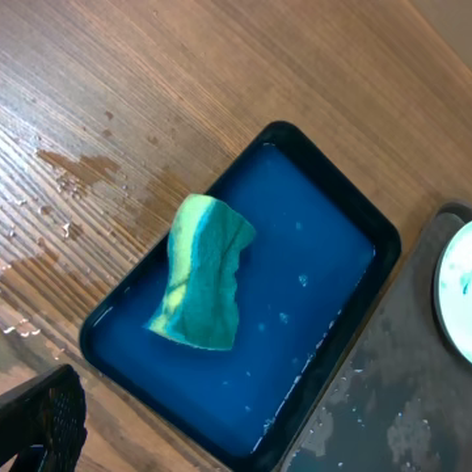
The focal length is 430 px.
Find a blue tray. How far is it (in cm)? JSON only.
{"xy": [235, 395], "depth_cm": 36.9}
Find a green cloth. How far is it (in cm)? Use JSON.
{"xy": [203, 321], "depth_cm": 32.8}
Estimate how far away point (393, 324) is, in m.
0.459
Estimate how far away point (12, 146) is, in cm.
33.3
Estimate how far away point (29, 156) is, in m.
0.337
